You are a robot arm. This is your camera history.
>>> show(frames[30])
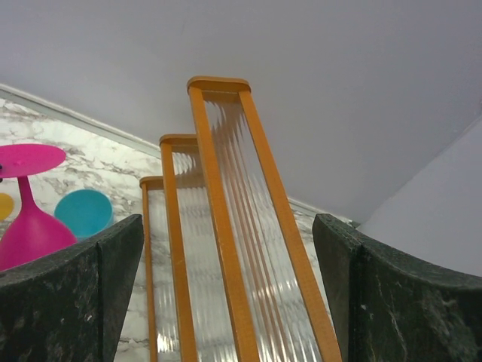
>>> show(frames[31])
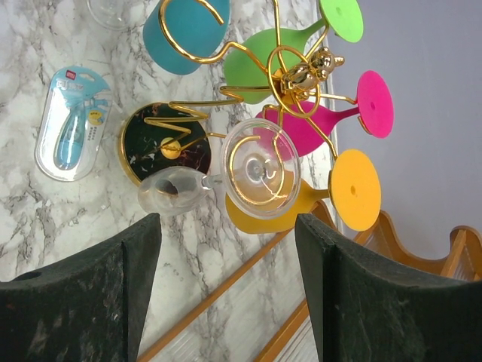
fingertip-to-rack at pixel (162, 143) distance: 0.353 m
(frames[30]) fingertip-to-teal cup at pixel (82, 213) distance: 0.434 m
